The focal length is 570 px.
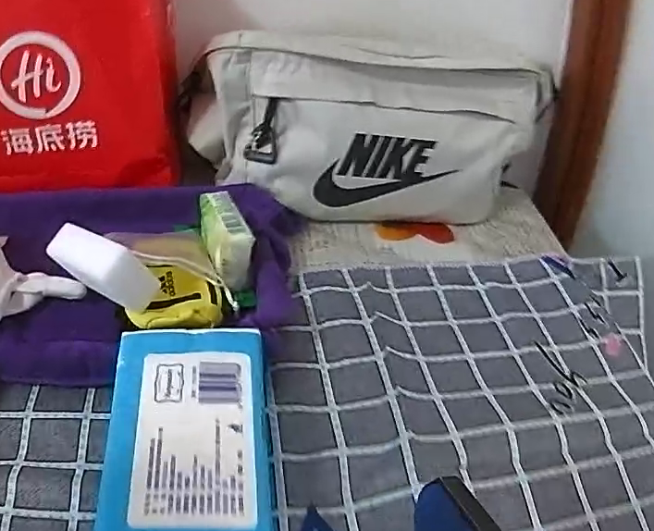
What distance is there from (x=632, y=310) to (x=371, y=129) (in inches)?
12.62

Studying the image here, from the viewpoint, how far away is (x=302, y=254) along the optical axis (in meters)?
0.52

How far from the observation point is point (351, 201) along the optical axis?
21.50 inches

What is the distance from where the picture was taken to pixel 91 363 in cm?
35.7

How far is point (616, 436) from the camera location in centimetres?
38.5

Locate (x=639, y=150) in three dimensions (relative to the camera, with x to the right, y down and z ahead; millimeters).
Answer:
(379, -138, 595)

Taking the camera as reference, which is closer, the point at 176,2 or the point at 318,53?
the point at 318,53

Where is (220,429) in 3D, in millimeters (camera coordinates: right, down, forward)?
(-55, 88, 293)

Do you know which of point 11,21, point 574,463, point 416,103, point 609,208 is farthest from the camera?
point 609,208

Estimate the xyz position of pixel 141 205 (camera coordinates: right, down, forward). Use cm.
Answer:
(-17.4, -5.8, 51.7)

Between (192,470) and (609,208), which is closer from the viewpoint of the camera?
(192,470)

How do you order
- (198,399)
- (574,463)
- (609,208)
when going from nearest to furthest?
(198,399) < (574,463) < (609,208)

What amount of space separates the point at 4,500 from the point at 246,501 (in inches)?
6.40

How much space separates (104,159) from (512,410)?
0.42 meters

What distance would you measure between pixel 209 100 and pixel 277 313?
26.1cm

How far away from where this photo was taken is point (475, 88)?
53.4 centimetres

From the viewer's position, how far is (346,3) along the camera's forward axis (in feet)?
1.91

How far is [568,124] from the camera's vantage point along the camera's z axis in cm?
68.5

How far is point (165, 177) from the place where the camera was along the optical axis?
53.4cm

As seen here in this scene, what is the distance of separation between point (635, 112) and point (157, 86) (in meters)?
0.54

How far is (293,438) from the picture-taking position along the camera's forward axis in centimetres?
36.0

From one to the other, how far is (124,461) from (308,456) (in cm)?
12.5

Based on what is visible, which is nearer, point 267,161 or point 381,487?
point 381,487
